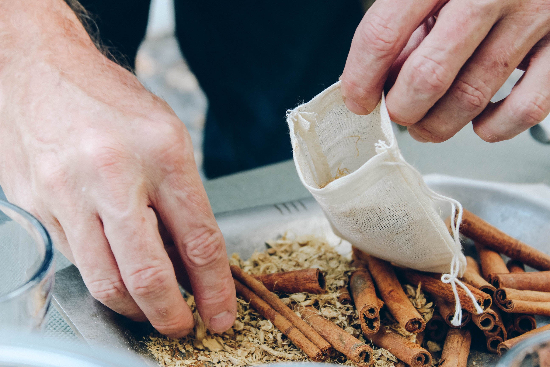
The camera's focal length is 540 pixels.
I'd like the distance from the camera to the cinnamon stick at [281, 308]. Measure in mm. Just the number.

282

